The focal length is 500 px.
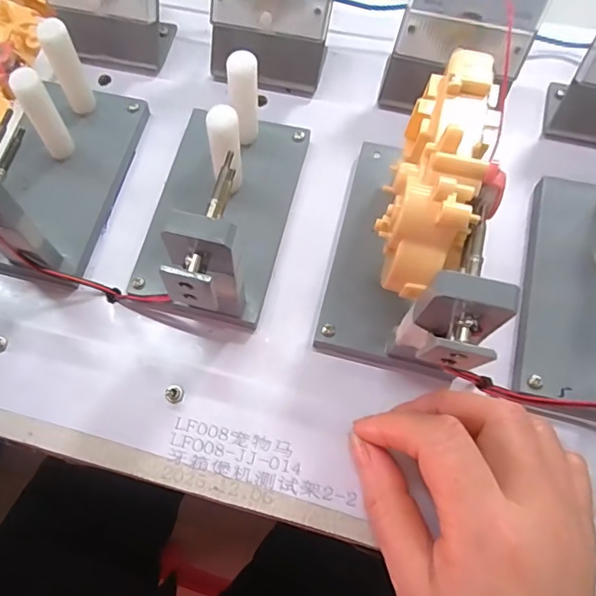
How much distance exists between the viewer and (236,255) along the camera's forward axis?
25.4cm

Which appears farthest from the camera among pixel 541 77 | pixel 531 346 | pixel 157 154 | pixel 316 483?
pixel 541 77

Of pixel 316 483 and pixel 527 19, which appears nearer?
pixel 316 483

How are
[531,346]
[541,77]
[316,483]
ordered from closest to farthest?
[316,483] < [531,346] < [541,77]

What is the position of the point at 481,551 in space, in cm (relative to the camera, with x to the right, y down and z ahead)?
(6.3, 8.9, 17.7)

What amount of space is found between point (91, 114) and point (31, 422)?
7.03 inches

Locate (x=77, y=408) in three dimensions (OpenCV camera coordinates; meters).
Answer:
(-0.110, 0.055, 0.234)

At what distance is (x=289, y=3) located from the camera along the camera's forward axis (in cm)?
28.1

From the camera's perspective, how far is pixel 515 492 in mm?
191

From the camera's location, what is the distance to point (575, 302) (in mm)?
261

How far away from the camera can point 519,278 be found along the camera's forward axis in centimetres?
27.7

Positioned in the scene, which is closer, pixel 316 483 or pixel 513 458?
pixel 513 458

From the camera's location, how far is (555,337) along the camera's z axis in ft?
0.833

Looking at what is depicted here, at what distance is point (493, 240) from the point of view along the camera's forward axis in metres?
0.290

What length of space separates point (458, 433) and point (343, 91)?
21.4 centimetres

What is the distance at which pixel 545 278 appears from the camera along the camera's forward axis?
26.6 centimetres

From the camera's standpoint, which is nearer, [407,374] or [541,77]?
[407,374]

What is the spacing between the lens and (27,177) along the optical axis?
0.272 m

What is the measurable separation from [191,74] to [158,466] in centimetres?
23.7

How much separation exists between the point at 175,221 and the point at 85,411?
0.115 metres

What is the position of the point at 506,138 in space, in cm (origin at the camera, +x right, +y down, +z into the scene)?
(11.6, -8.8, 31.3)

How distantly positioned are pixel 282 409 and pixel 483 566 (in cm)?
10.4

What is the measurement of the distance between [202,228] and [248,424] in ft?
0.337
